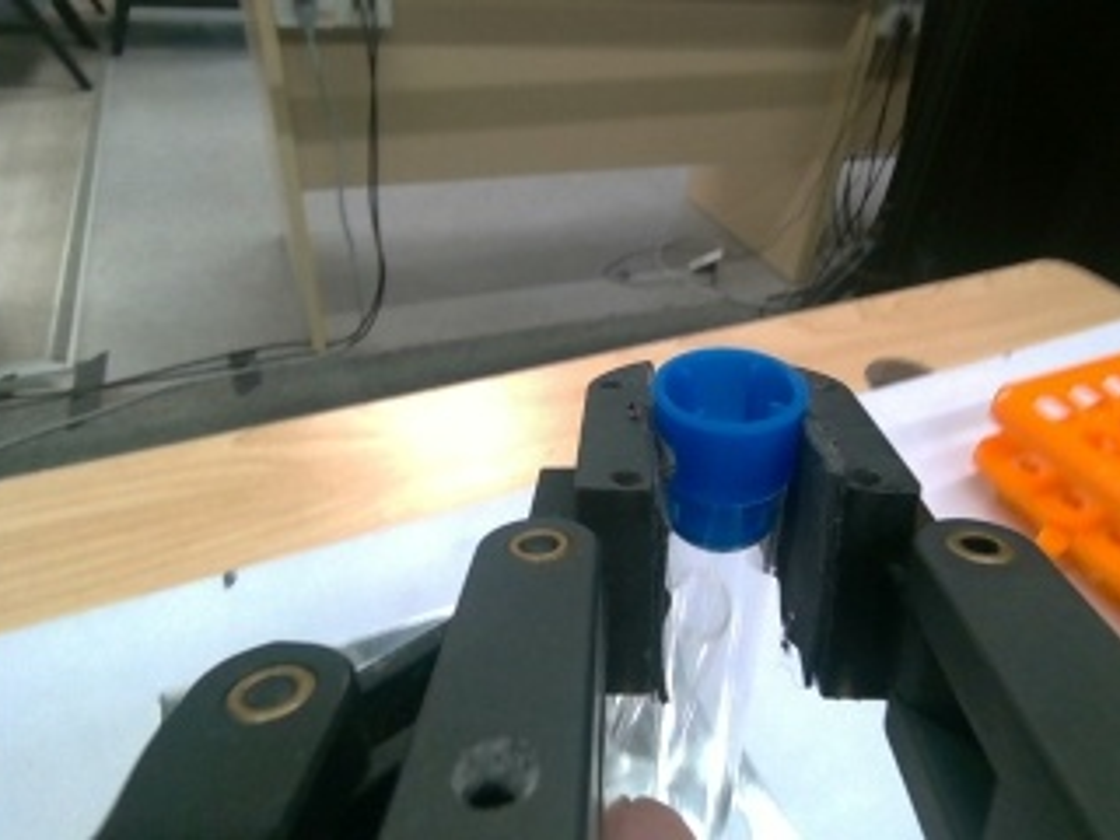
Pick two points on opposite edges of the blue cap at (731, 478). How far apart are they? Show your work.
Physical span ≈ 2.8 cm
Opposite edges: (731, 351), (731, 547)
Apparent span = 547 − 351 = 196 px
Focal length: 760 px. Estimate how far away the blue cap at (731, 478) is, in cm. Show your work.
Depth = focal length × physical span ÷ apparent span = 760 × 2.8 ÷ 196 = 10.9 cm
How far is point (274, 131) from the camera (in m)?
1.266
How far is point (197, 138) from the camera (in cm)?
237.6
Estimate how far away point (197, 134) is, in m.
2.413
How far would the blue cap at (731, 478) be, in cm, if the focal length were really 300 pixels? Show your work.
Depth = focal length × physical span ÷ apparent span = 300 × 2.8 ÷ 196 = 4.3 cm
